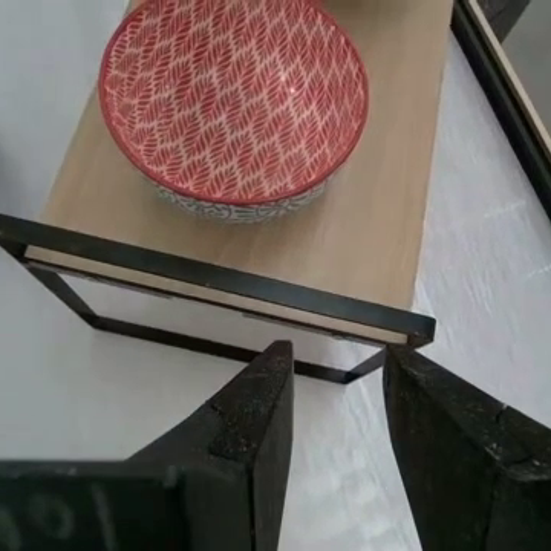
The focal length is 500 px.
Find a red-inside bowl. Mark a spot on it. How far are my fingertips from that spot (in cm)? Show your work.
Where the fingertips would meet: pixel (341, 363), depth ≈ 10.9 cm
Red-inside bowl: pixel (234, 100), depth ≈ 22.1 cm
Ahead = object depth - fingertip depth = 22.1 - 10.9 = 11.2 cm
Right of the fingertips ≈ -3.7 cm
Down from the fingertips ≈ -9.8 cm
Straight-line distance = √(ahead² + right² + down²) = √(11.2² + (-3.7)² + (-9.8)²) = 15.3 cm
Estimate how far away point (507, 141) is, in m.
0.495
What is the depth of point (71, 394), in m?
0.374
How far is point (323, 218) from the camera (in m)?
0.270
